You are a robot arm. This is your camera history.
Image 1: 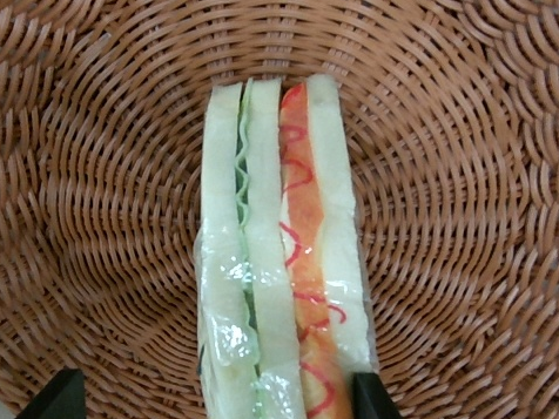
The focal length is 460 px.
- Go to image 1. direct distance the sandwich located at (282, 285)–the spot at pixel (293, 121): 5.5 cm
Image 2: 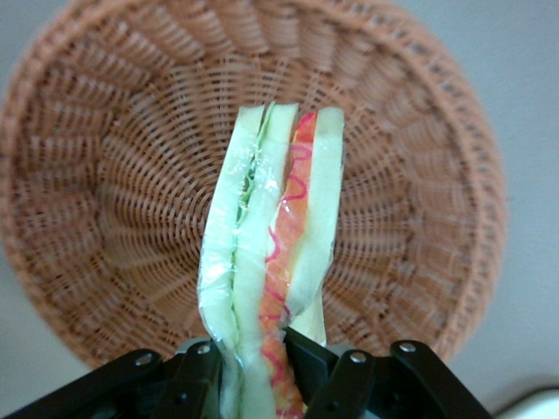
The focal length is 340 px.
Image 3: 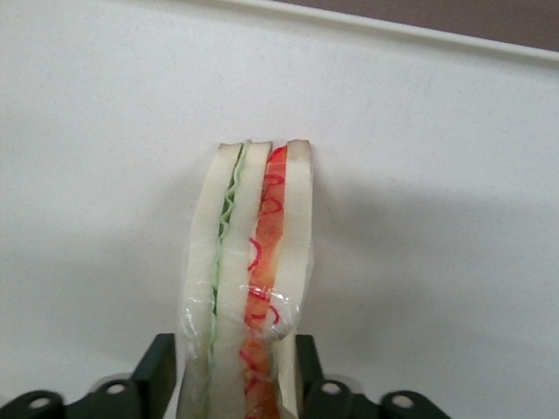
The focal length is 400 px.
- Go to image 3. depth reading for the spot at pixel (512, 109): 19.3 cm
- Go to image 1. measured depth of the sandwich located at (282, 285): 14.1 cm
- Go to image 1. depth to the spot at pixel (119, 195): 20.6 cm
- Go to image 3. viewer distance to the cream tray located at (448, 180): 20.1 cm
